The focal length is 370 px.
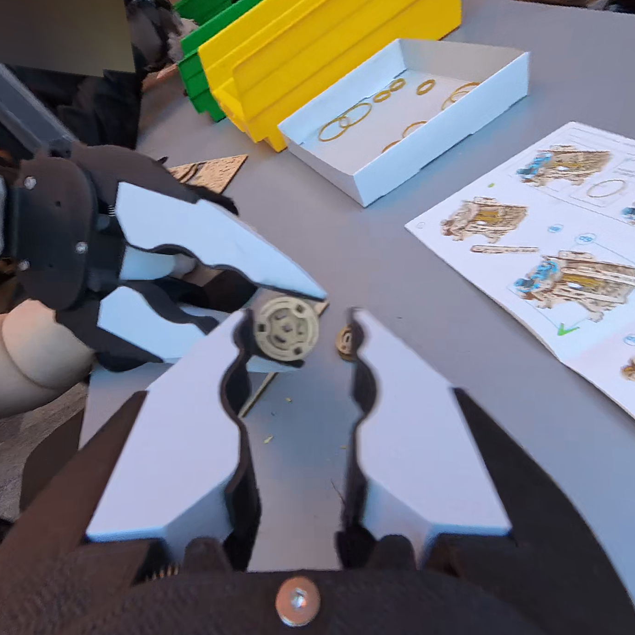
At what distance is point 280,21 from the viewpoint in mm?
556

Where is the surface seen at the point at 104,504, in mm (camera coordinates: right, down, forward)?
(-38, 34, 63)

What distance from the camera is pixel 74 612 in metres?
0.05

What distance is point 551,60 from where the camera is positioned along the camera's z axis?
355 mm

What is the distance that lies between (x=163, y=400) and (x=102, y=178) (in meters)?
0.13

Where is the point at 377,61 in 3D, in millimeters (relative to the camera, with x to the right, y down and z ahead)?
(66, -288, 447)

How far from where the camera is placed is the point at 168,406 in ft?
0.28

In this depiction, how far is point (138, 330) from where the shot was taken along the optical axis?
0.560 feet

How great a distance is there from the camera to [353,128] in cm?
43.2

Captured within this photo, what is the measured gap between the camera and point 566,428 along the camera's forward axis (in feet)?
0.56

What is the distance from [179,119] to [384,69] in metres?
0.52

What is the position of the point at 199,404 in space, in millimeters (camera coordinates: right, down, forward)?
(-28, 21, 86)

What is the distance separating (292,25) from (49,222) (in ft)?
1.14

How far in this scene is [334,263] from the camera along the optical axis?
1.009 feet

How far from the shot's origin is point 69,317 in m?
0.18
